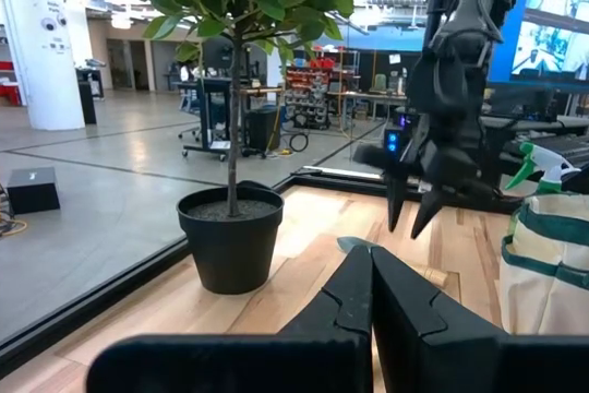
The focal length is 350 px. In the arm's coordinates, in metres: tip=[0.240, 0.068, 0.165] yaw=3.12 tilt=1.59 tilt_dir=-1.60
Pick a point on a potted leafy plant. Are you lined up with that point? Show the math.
Potted leafy plant: at (231, 236)
Where the gripper would land, going straight down: below the picture
Offset right in the picture ~ -0.121 m
Offset up in the picture ~ 0.256 m
Picture right, in the arm's axes = (cos(yaw), sin(yaw)) = (cos(3.12), sin(3.12)) = (-1.000, 0.022)
Picture up, in the arm's axes = (-sin(yaw), cos(yaw)) = (-0.022, -1.000)
Move = offset right * picture right + offset up * picture up = -0.121 * (-1.000, 0.022) + 0.256 * (-0.022, -1.000) = (0.115, -0.259) m
Goal = tip + move = (0.240, 0.068) + (0.115, -0.259) = (0.355, -0.191) m
Length of the move = sqrt(0.115**2 + (-0.259)**2) = 0.283 m
Lined up (within 0.02 m)? 0.283 >= 0.02, so no
